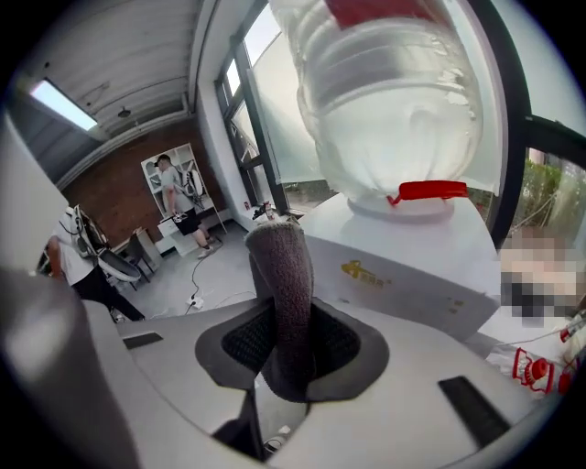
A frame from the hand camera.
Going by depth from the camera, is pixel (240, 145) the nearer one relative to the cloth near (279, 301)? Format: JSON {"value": false}
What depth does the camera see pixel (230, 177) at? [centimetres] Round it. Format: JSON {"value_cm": 206}
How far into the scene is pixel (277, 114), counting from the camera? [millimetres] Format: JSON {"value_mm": 1000}
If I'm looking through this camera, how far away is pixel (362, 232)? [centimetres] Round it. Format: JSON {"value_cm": 17}
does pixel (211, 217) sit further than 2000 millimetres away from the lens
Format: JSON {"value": true}
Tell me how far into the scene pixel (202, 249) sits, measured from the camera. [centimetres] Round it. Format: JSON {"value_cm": 215}
